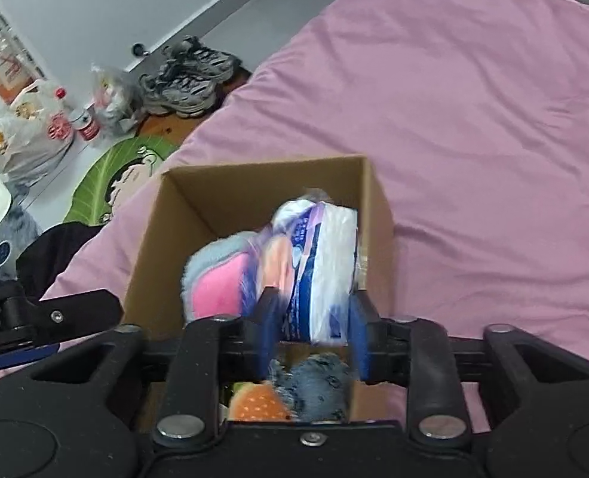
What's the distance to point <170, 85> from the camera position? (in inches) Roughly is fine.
45 inches or so.

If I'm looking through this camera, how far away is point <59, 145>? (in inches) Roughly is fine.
Estimated at 49 inches.

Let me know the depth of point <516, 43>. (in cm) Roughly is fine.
About 40 centimetres from the camera.

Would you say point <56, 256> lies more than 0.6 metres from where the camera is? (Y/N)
Y

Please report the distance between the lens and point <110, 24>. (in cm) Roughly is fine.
It's 118 centimetres away.

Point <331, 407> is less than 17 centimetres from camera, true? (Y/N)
N

